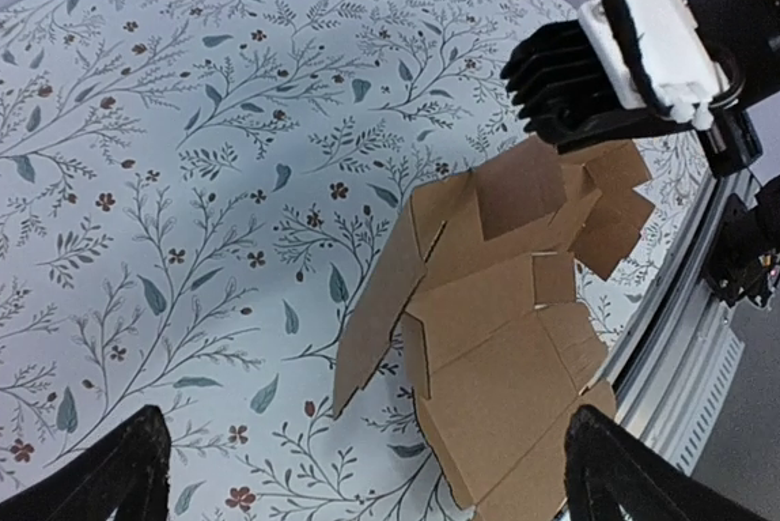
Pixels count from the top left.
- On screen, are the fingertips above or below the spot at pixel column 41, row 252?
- In the image, the fingertips are below the spot at pixel column 41, row 252.
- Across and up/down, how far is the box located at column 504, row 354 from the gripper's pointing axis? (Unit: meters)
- To line the gripper up with the box located at column 504, row 354 in its own frame, it should move 0.103m to the right and 0.154m down.
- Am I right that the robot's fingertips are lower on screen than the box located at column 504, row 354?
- Yes.
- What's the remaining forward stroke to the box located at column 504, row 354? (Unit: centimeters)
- Measured along the approach axis, the fingertips are short of the box located at column 504, row 354 by 18.6cm.
